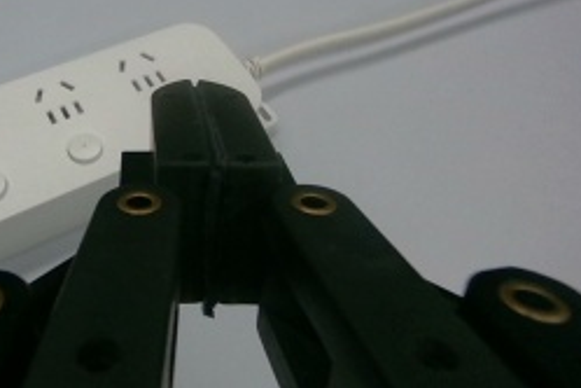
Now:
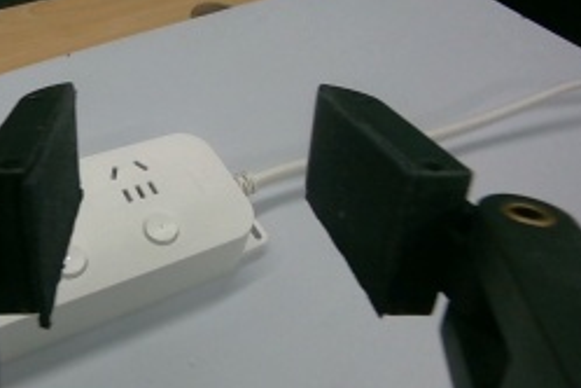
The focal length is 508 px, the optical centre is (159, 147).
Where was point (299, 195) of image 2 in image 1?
[308, 78]
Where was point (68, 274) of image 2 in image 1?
[86, 158]
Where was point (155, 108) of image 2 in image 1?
[159, 7]
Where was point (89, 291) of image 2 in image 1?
[107, 172]
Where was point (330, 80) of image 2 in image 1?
out of view
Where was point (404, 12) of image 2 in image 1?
out of view
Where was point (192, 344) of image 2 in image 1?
hidden
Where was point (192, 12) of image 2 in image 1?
out of view
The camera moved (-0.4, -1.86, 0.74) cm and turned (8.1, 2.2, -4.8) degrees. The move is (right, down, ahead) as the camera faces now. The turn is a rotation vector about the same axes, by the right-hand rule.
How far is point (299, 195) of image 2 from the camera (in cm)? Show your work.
Same point in image 1: (308, 78)
Lens distortion: small
Corrected for the turn = (308, 78) rotated by (-8.1, -2.2, 4.8) degrees = (288, 162)
Shift in y = 162 - 195 = -33 px
Pixels from centre = 162 - 147 = 15 px
Depth = (focal length * move down - pixels from centre * move ahead) / shift = (508 * (-1.86) - 15 * 0.74) / (-33) = (-944.88 - 11.1) / (-33) = -955.98 / (-33) = 29.0 cm
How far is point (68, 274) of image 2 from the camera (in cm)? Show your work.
Same point in image 1: (86, 158)
Lens distortion: small
Corrected for the turn = (86, 158) rotated by (-8.1, -2.2, 4.8) degrees = (61, 224)
Shift in y = 224 - 274 = -50 px
Pixels from centre = 224 - 147 = 77 px
Depth = (focal length * move down - pixels from centre * move ahead) / shift = (508 * (-1.86) - 77 * 0.74) / (-50) = (-944.88 - 56.98) / (-50) = -1001.86 / (-50) = 20.0 cm
